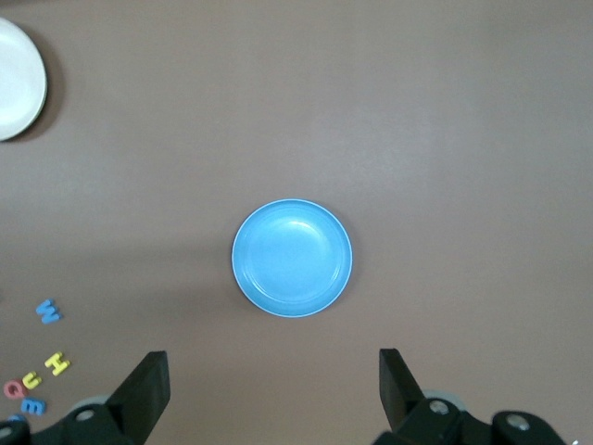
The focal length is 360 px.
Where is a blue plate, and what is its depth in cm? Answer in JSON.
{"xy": [291, 247], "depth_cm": 60.5}
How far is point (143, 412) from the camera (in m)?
0.12
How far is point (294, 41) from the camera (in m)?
0.58
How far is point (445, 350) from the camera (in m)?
0.62
